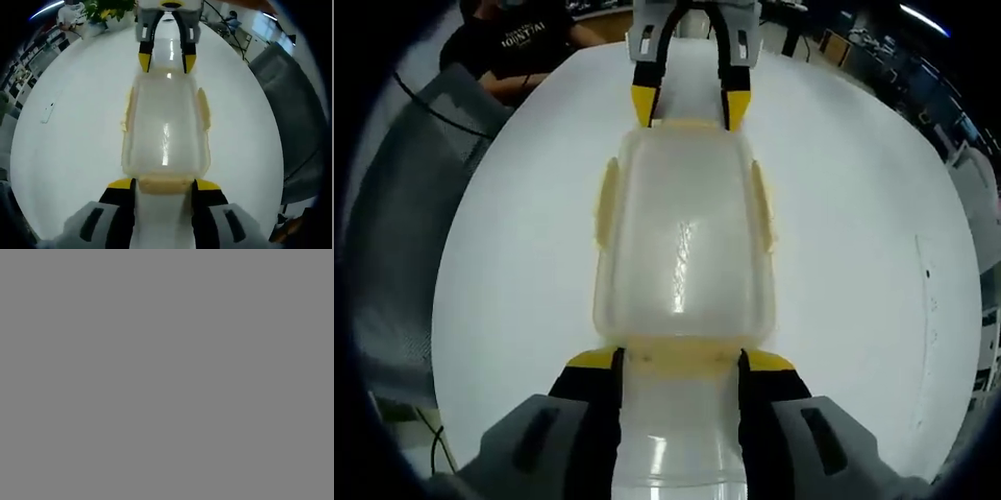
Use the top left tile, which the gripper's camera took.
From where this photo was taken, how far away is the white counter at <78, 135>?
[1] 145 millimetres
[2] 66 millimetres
[1] 145 millimetres
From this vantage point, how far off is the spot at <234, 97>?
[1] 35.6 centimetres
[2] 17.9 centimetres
[2] 17.9 centimetres
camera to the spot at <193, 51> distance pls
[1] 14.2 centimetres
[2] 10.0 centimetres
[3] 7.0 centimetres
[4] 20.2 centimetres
[1] 14.2 centimetres
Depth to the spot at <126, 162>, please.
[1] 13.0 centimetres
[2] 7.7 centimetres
[1] 13.0 centimetres
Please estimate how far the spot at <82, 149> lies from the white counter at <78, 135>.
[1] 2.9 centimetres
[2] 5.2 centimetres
[1] 2.9 centimetres
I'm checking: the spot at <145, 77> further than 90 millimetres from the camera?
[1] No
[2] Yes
[2] Yes
